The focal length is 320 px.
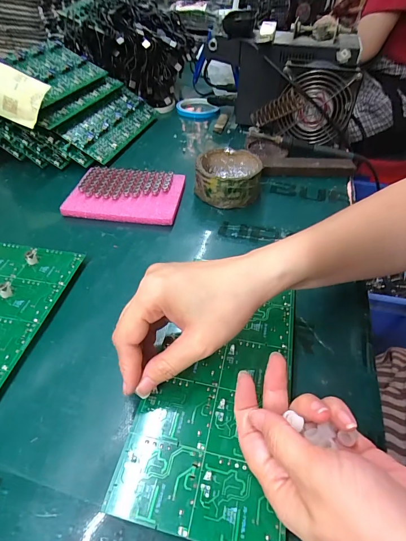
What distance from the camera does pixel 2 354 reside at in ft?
0.849

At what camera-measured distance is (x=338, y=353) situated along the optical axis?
279 millimetres

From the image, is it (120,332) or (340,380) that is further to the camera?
(340,380)

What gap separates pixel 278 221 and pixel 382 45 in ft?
2.753

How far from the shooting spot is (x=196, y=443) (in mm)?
216

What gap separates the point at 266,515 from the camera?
0.187m

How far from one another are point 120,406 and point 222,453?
0.082 meters

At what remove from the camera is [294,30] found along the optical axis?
513mm

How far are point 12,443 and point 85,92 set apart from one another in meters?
0.519

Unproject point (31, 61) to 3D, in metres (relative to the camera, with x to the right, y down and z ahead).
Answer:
(-0.265, -0.323, 0.488)

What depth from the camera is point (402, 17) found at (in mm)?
834

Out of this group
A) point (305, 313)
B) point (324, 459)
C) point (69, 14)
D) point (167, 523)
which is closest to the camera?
point (324, 459)

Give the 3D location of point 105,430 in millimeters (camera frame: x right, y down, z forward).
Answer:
(-71, 116, 229)

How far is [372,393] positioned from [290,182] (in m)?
0.317

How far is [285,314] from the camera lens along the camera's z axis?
11.58 inches

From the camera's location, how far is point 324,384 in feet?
0.845

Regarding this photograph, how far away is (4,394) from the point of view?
0.796 ft

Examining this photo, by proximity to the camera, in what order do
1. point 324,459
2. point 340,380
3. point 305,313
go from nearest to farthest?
point 324,459
point 340,380
point 305,313

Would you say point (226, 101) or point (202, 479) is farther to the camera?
point (226, 101)

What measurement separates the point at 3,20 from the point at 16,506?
925 mm

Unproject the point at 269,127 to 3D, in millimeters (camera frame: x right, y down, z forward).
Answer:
(115, -246, 542)

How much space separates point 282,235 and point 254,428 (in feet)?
0.821

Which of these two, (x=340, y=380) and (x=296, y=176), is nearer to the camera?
(x=340, y=380)
